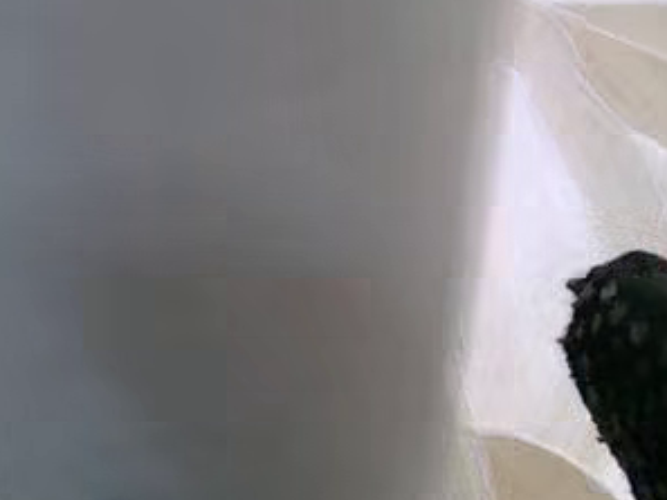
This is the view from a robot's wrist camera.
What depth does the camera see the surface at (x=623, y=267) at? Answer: Roughly 9.8 centimetres.
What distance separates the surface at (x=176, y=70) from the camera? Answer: Roughly 5.1 centimetres.
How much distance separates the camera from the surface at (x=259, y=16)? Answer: Roughly 5.0 centimetres.
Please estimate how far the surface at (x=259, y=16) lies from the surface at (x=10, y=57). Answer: Roughly 1.4 centimetres.
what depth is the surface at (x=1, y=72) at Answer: Roughly 5.0 centimetres.
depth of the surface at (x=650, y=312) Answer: Roughly 9.0 centimetres.
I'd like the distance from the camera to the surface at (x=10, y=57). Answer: Roughly 5.0 centimetres.
